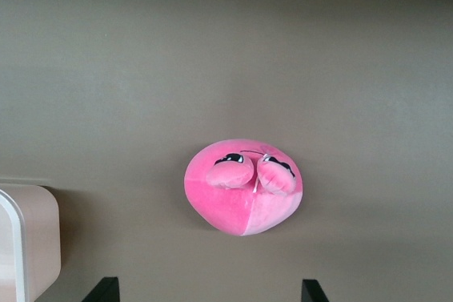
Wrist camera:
Counting only the direction the gripper points, the pink toy at (x=265, y=191) is ahead of the jaw tips by 25cm.
In the photo, the pink toy at (x=265, y=191) is found to the right of the gripper.
